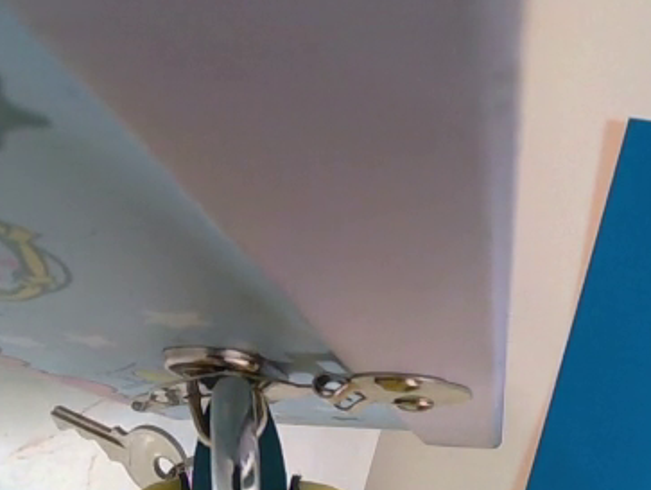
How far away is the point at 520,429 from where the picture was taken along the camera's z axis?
2.079ft

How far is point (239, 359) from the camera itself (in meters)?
0.10

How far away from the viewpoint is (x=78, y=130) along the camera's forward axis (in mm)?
53

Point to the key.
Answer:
[124, 446]

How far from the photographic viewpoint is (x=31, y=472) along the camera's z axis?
17.3 cm

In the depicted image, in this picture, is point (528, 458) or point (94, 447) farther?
point (528, 458)

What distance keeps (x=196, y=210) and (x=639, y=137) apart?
65.2 centimetres

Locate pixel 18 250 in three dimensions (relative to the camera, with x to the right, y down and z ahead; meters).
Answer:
(-0.034, 0.001, 0.075)

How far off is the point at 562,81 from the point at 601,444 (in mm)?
319

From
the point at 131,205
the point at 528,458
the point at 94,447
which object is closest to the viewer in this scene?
the point at 131,205

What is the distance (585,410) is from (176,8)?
643 mm

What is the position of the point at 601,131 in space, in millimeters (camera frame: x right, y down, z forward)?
(240, -99, 655)

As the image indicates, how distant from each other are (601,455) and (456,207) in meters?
0.62

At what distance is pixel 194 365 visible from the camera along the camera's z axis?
0.342ft

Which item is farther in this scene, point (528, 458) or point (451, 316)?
point (528, 458)

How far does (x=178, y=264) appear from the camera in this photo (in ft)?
0.25

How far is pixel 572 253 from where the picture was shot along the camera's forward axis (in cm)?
64.5

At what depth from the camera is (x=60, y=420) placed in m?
0.18
